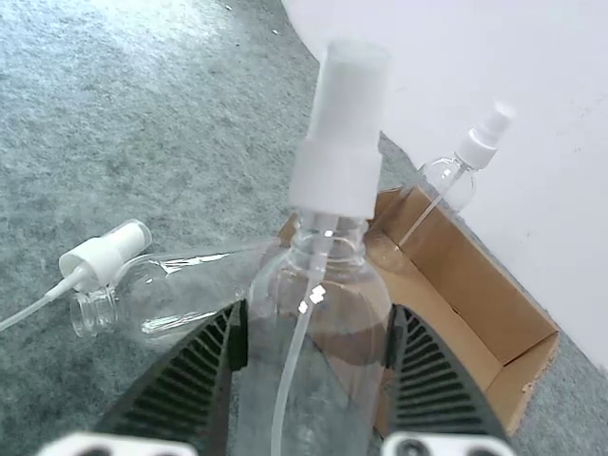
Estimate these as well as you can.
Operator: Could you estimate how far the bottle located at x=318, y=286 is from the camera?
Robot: about 4.5 in
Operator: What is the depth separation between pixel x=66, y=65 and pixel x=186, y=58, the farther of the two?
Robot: about 3.5 in
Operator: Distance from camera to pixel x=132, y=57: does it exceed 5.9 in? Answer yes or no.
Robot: yes
